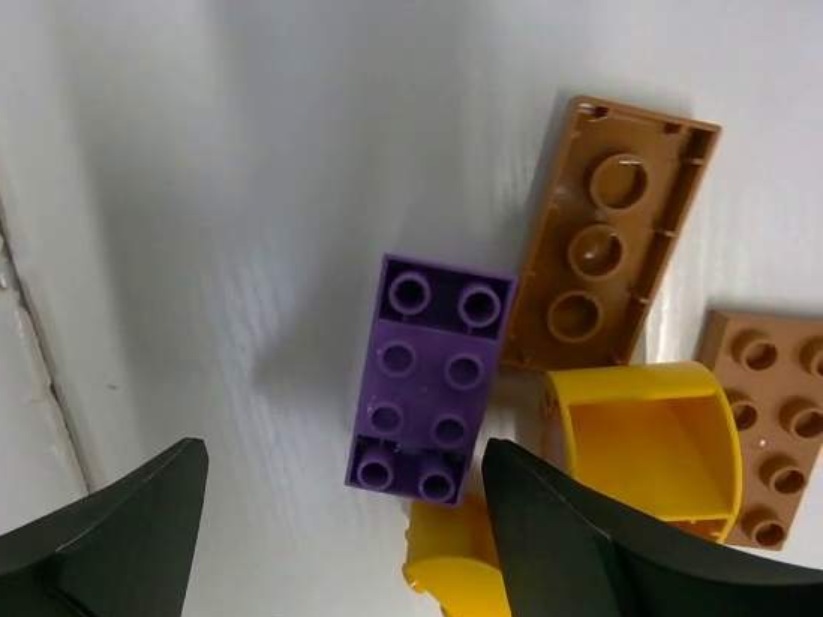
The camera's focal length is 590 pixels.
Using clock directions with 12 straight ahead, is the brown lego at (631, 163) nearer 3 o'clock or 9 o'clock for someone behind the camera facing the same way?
3 o'clock
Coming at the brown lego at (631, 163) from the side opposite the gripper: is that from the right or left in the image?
right
